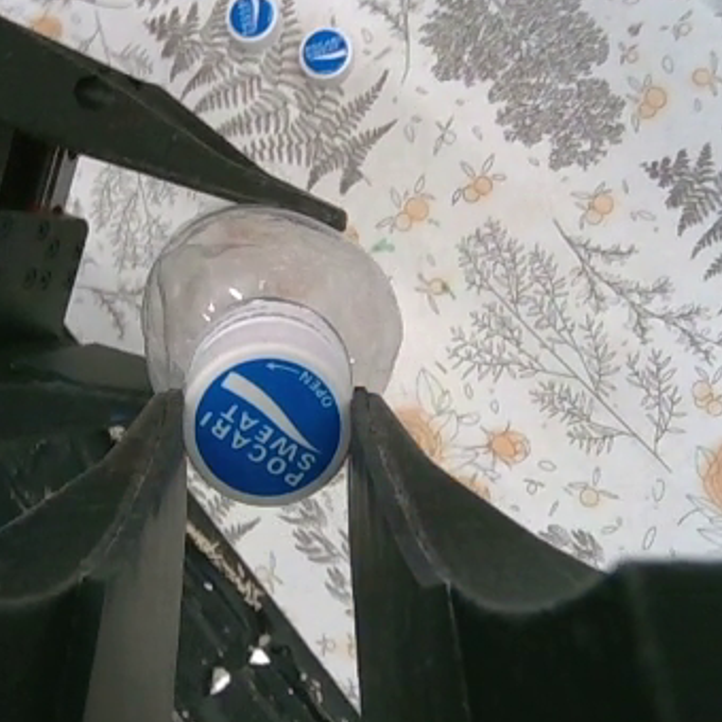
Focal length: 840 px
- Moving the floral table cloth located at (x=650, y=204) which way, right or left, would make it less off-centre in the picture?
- left
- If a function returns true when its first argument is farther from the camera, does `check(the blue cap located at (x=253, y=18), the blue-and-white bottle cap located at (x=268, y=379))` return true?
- yes
